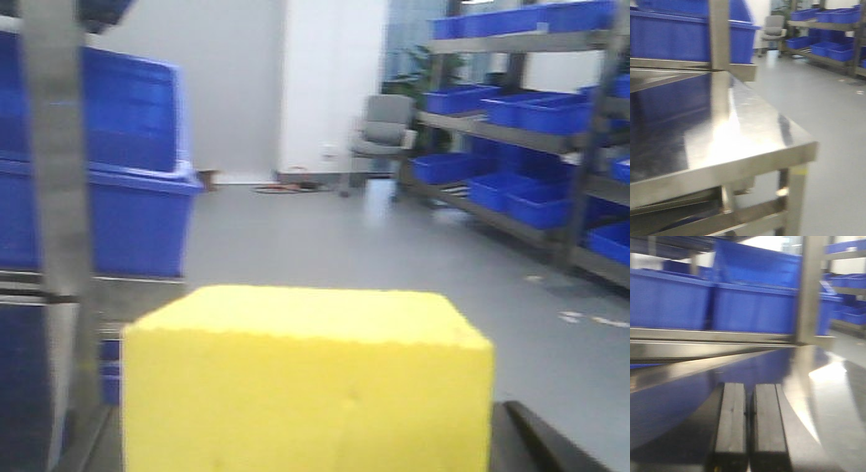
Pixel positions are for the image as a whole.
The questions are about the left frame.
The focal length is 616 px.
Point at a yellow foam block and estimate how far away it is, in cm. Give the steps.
Location: (306, 411)
Edges: (123, 439), (490, 439)
Apparent size = 490 - 123 = 367 px
True size: about 4.8 cm
Depth = focal length * true size / apparent size = 616 * 4.8 / 367 = 8.1 cm
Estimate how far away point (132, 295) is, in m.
0.914
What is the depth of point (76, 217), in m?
0.728
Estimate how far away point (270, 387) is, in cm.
7.8
